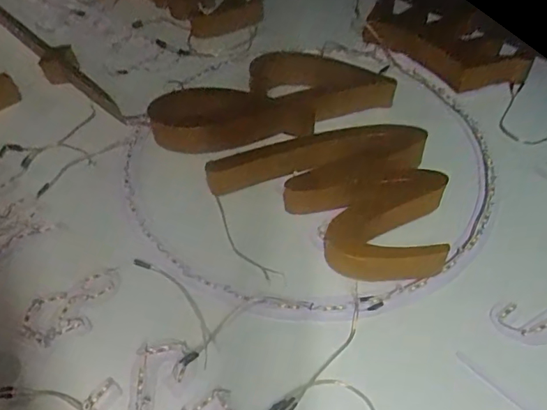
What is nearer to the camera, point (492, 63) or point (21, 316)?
point (21, 316)

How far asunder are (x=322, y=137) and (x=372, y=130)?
0.068 m

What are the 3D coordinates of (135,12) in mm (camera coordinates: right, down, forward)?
(-268, -373, 968)

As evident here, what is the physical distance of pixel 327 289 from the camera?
1.789 ft

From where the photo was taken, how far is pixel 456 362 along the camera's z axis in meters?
0.499

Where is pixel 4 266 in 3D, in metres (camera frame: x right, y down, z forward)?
(-0.304, 0.070, 0.566)

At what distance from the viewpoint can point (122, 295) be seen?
0.543 metres

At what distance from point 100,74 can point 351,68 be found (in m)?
0.412

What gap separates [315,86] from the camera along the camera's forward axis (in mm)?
735

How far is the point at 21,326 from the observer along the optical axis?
0.515m

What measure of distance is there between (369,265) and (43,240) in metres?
0.378

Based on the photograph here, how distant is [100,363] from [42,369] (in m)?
0.056

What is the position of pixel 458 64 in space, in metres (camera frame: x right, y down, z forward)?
(0.287, -0.219, 0.779)

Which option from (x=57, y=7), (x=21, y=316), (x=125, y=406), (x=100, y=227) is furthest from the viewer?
(x=57, y=7)

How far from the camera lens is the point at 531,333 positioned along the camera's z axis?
515 millimetres

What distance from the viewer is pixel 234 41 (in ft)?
3.005

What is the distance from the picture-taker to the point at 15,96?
2.481ft

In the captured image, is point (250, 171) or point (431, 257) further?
point (250, 171)

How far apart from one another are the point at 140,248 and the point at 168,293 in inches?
2.73

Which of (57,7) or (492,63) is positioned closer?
(492,63)

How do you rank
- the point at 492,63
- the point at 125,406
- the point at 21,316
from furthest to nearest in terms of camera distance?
the point at 492,63
the point at 21,316
the point at 125,406

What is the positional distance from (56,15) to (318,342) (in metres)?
0.791

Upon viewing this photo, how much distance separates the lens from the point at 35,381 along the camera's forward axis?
0.482 m
